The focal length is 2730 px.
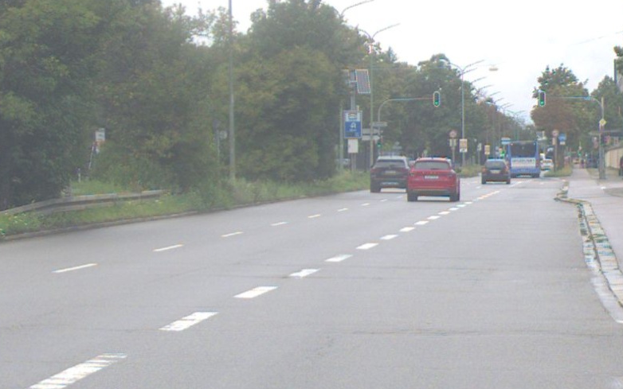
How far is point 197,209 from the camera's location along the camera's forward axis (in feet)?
237

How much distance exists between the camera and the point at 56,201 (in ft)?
186

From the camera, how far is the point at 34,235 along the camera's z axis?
50.5 meters

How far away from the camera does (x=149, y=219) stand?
213 ft

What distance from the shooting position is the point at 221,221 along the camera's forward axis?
7472 centimetres

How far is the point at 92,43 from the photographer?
55627mm

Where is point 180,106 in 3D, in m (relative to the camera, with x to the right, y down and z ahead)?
(-3.57, -2.39, 74.24)

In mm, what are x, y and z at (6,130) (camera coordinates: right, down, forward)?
(-6009, -1262, 53935)

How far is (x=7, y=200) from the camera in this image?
183 feet

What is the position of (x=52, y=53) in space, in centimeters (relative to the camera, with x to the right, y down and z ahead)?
(-496, -269, 5234)

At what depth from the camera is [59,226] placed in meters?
54.1

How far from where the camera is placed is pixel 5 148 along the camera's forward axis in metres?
54.5
